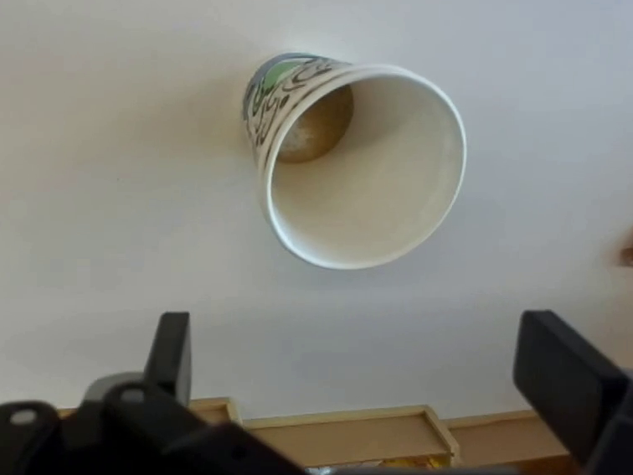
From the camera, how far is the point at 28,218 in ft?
1.133

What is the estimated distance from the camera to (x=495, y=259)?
18.56 inches

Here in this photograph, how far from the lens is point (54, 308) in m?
0.377

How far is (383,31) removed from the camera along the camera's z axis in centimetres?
36.4

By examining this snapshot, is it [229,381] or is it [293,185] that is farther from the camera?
[229,381]

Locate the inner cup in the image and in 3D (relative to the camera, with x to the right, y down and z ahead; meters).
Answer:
(388, 169), at (0.036, -0.034, 0.319)

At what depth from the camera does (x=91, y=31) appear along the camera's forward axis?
1.027 ft

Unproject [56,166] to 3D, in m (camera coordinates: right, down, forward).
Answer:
(-0.149, -0.041, 0.338)

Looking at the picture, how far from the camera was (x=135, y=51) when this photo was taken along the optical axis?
32.4cm

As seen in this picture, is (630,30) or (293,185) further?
(630,30)

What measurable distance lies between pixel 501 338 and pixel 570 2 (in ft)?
0.824

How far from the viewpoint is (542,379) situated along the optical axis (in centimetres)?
15.4

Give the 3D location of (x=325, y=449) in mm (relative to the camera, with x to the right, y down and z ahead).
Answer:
(6, 161, 467)

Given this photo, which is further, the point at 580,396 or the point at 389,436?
the point at 389,436

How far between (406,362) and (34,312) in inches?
11.06

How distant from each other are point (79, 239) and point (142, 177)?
5.6cm

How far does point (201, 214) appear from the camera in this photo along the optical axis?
37.9 cm

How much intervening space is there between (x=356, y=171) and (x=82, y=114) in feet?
0.507
